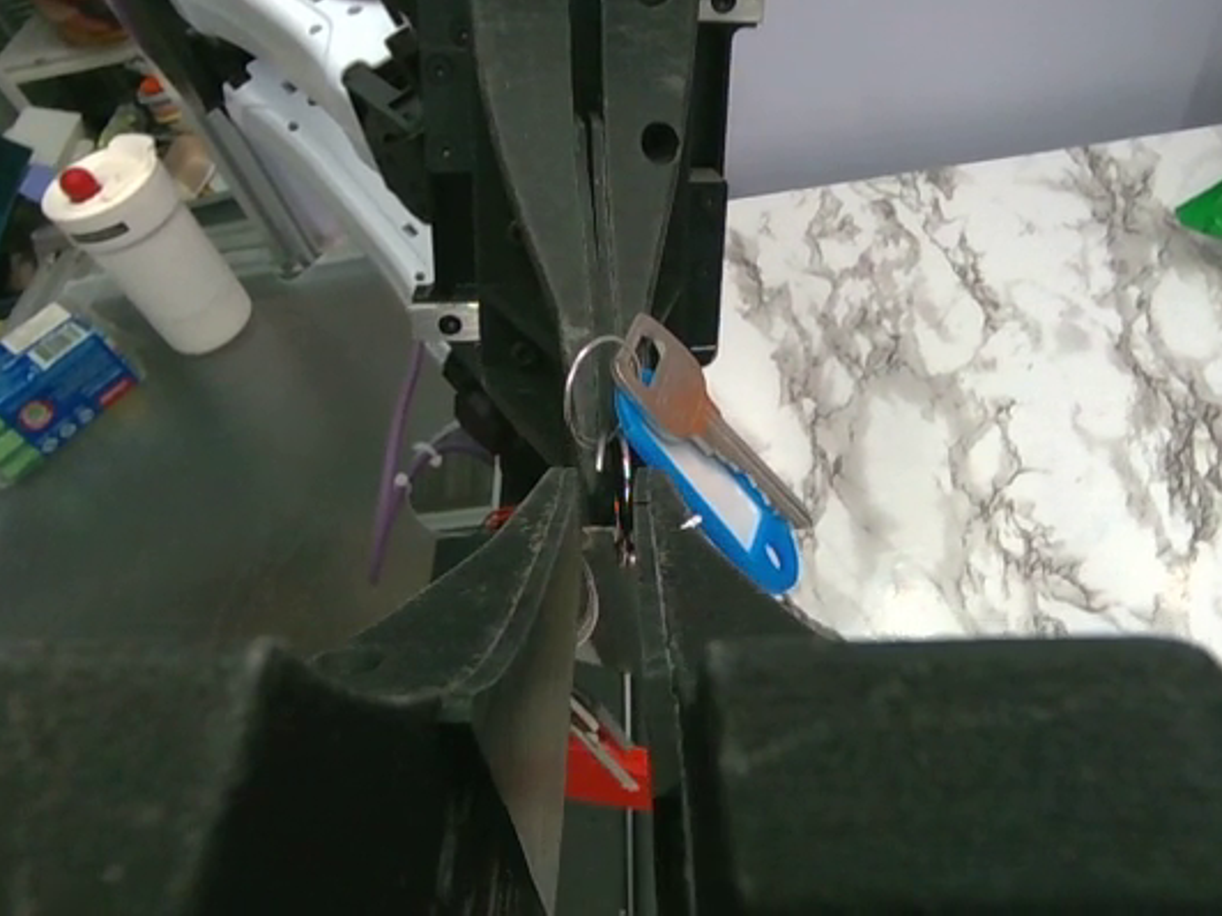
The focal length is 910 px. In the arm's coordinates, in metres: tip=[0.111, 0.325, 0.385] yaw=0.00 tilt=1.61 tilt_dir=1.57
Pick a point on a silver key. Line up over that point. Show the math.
Silver key: at (675, 399)
Where the gripper would land: (618, 525)
Gap right in the picture ≈ 0.011 m
Gap up in the picture ≈ 0.023 m
Picture right, in the arm's axes = (cos(yaw), sin(yaw)) = (cos(0.00), sin(0.00)) = (1.000, 0.000)
Picture up, in the arm's axes = (-sin(yaw), cos(yaw)) = (0.000, 1.000)
Move = gap right × picture right + gap up × picture up = 0.011 × (1.000, 0.000) + 0.023 × (0.000, 1.000) = (0.011, 0.023) m
Goal = tip + move = (0.111, 0.325) + (0.011, 0.023) = (0.122, 0.348) m
Distance to move = √(0.011² + 0.023²) = 0.025 m
Lined up already (within 0.02 m)? 0.025 ≥ 0.02, so no
